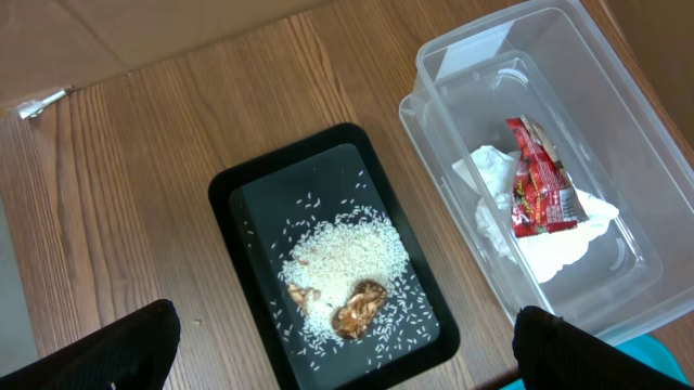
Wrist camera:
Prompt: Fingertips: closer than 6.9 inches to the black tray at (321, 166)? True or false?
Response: false

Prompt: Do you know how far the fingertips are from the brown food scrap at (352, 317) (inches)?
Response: approx. 11.9 inches

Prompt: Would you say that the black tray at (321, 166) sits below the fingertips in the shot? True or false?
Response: false

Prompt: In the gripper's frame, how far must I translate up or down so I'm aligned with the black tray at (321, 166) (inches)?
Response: 3.2 inches down

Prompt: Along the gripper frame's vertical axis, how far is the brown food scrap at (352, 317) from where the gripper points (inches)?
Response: 8.4 inches down

